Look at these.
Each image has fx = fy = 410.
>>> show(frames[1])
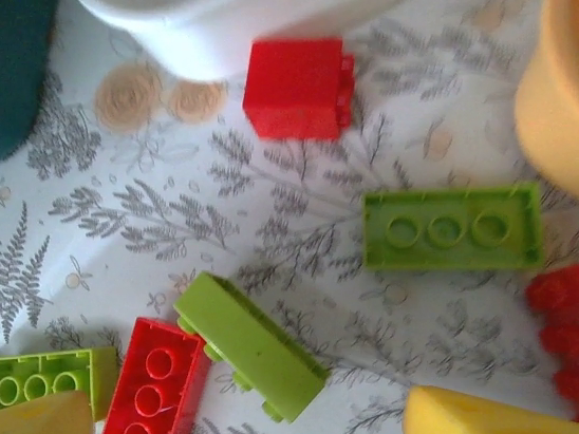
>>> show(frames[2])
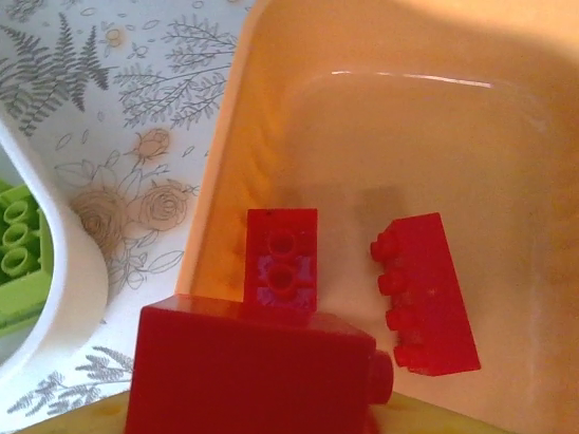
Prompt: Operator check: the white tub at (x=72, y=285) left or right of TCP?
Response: Left.

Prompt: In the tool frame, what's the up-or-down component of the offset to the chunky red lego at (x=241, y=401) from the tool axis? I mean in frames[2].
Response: Up by 2.1 cm.

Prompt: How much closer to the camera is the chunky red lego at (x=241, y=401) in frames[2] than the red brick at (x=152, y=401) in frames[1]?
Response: 10.5 cm.

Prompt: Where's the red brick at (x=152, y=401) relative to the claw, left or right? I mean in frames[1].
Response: Left.

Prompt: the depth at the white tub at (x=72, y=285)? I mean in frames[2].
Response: 16.0 cm.

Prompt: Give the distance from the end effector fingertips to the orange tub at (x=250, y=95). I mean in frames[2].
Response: 13.2 cm.

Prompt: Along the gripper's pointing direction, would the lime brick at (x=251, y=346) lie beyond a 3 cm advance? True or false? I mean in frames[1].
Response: True.

